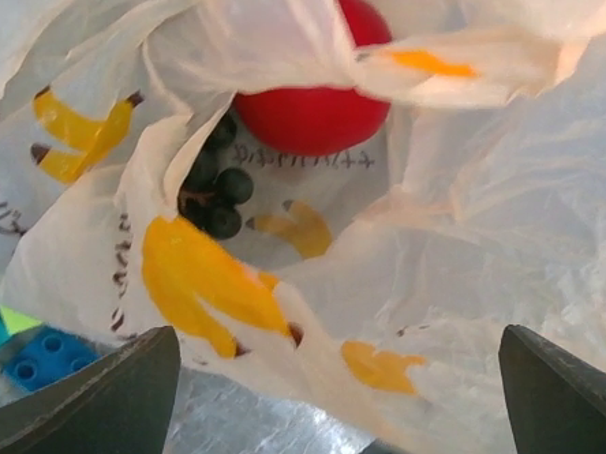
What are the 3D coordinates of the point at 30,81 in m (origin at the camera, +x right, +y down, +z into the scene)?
(-0.087, -0.046, 0.199)

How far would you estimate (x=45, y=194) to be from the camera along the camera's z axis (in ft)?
0.700

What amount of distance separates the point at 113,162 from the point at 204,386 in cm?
13.6

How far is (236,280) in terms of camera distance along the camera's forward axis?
0.155 metres

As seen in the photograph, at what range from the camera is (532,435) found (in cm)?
11.8

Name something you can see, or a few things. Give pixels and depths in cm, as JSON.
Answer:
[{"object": "grapes", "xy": [214, 188], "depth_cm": 28.7}]

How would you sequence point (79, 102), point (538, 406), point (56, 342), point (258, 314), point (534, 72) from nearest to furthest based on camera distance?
point (538, 406)
point (258, 314)
point (534, 72)
point (79, 102)
point (56, 342)

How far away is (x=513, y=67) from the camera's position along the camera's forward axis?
0.578ft

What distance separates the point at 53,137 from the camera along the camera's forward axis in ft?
0.673

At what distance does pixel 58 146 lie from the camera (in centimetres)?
20.6

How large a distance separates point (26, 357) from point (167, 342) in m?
0.160

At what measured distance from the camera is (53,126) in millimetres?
204

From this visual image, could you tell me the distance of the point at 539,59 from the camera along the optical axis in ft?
0.573

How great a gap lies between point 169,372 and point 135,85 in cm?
10.4

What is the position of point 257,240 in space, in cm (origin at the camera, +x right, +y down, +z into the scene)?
(-2.2, 0.7, 29.8)

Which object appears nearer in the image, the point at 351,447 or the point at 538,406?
the point at 538,406

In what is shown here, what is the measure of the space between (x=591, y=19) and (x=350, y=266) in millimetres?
168

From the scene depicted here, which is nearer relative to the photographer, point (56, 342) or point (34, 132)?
point (34, 132)
